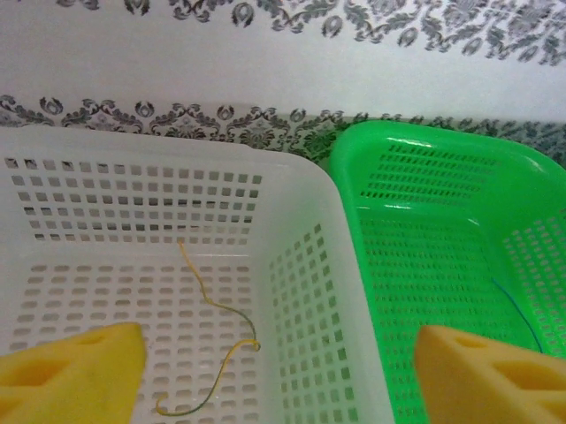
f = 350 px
<question>Would turning the camera left reduce the error in centring the white basket located at (99,205)?</question>
<answer>Yes</answer>
<question>If an object sitting exactly at the photo's centre swapped places with the white basket located at (99,205), which way would that object move, right or left?</question>
<answer>Left</answer>
<question>Say someone nudges the green basket located at (456,214) straight away from the middle of the picture. Would it slide left or right?</question>
<answer>Right</answer>
